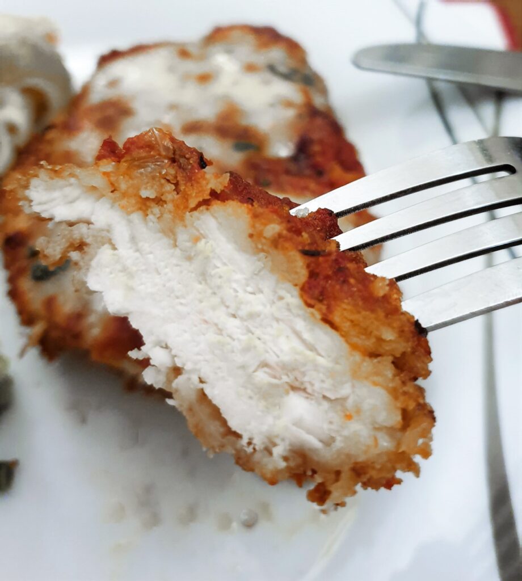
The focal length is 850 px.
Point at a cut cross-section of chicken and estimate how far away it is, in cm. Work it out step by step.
Location: (238, 312)
Opposite edges: (38, 167), (416, 463)
Apparent size = √((416 - 38)² + (463 - 167)²) = 480 px
Actual size ≈ 6.6 cm
Depth = focal length · actual size / apparent size = 850 · 6.6 / 480 = 11.7 cm
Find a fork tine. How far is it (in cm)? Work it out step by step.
Location: (424, 173)
Opposite edges: (291, 212), (521, 146)
Apparent size = √((521 - 291)² + (212 - 146)²) = 239 px
Actual size ≈ 3.7 cm
Depth = focal length · actual size / apparent size = 850 · 3.7 / 239 = 13.2 cm
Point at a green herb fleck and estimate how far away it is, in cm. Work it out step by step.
Location: (292, 75)
Opposite edges: (266, 67), (315, 81)
Apparent size = √((315 - 266)² + (81 - 67)²) = 51 px
Actual size ≈ 1.0 cm
Depth = focal length · actual size / apparent size = 850 · 1.0 / 51 = 16.7 cm
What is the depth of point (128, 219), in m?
0.121
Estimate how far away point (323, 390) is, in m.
0.113
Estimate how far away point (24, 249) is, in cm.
14.9
